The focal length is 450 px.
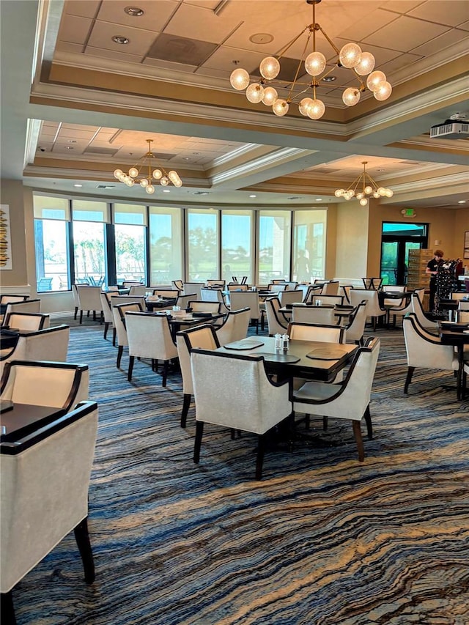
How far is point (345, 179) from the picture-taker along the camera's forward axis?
476 inches

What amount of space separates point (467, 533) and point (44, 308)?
11183 millimetres

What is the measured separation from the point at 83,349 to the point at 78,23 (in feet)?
16.6

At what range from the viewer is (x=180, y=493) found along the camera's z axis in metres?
3.03

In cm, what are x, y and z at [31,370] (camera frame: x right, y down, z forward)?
(-122, 35, 271)

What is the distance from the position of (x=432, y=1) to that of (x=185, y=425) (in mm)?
4143

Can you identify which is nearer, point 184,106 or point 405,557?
point 405,557

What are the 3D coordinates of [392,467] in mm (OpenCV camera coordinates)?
(1189, 1170, 3393)

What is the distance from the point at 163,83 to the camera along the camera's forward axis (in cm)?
506

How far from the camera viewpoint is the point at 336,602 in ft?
6.84

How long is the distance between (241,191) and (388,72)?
6487 millimetres

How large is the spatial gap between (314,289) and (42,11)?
7617 mm

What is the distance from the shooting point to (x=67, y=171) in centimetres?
953

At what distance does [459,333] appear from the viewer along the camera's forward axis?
4777 mm

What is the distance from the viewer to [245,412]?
10.1 feet

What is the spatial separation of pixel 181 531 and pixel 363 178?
10.7 metres

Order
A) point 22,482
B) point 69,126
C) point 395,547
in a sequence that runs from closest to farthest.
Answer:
point 22,482 → point 395,547 → point 69,126

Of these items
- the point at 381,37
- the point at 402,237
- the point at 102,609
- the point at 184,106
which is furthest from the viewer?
the point at 402,237

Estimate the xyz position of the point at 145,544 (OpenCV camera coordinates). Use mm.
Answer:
(-496, 1289, 2508)

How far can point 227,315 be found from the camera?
543 centimetres

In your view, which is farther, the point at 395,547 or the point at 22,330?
the point at 22,330

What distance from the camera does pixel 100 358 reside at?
7.04m

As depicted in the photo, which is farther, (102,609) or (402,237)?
(402,237)
